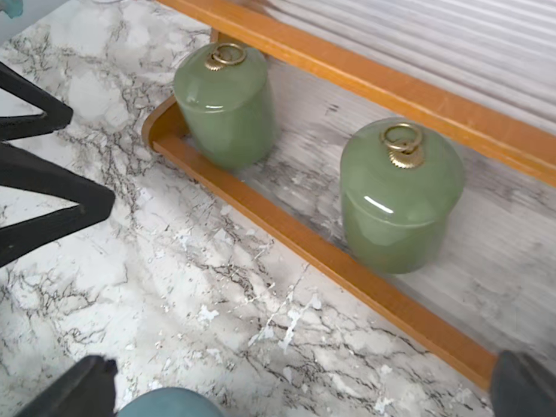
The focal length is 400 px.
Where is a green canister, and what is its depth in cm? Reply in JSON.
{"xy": [400, 169], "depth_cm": 23.3}
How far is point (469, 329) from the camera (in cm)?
27.1
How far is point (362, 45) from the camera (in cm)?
21.8
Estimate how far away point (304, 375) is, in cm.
26.9
